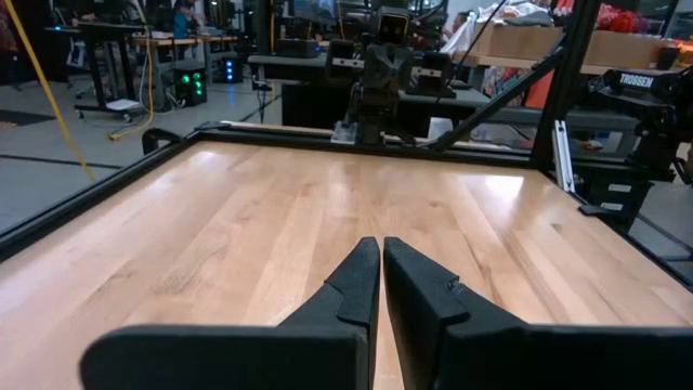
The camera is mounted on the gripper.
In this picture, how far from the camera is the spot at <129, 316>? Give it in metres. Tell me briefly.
Roughly 0.30 metres from the viewpoint.

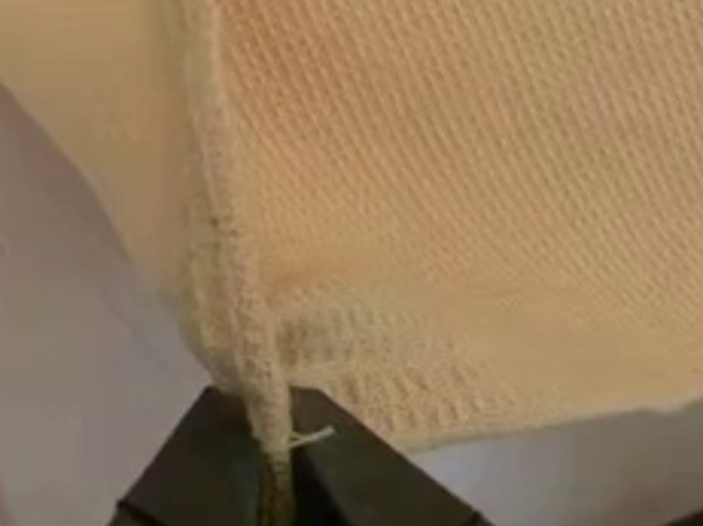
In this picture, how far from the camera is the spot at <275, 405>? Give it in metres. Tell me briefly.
Roughly 0.10 metres from the viewpoint.

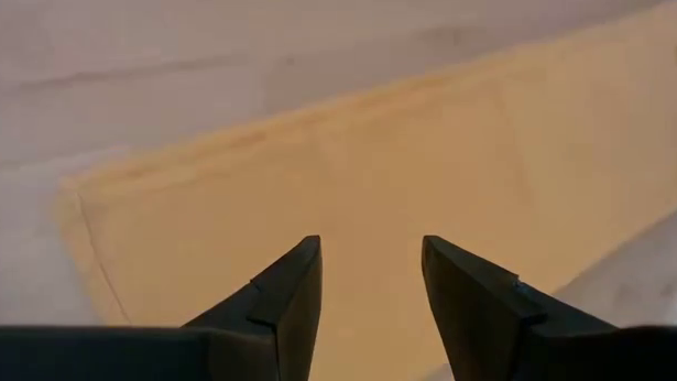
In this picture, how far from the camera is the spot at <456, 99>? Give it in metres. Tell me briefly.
Roughly 0.33 metres from the viewpoint.

